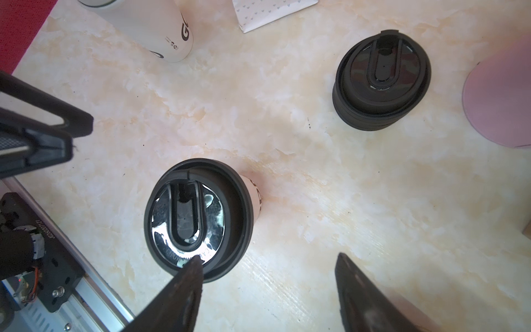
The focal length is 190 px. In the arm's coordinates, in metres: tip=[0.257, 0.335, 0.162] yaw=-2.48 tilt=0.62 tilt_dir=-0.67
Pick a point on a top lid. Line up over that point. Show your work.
Top lid: at (386, 75)
Going straight down, the gripper lands at: (286, 219)
Offset right in the picture ≈ 0.103 m
Offset up in the picture ≈ 0.140 m
Picture right, in the arm's axes = (cos(yaw), sin(yaw)) = (cos(-2.48), sin(-2.48)) = (-0.789, -0.614)
Picture up, in the arm's axes = (-sin(yaw), cos(yaw)) = (0.614, -0.789)
Move = offset right * picture right + offset up * picture up = 0.103 * (-0.789, -0.614) + 0.140 * (0.614, -0.789) = (0.005, -0.174) m
New position = tip + move = (0.257, 0.335) + (0.005, -0.174) = (0.262, 0.161) m
Length of the move = sqrt(0.005^2 + (-0.174)^2) = 0.174 m
Lined up already (within 0.02 m)? 0.174 >= 0.02, so no
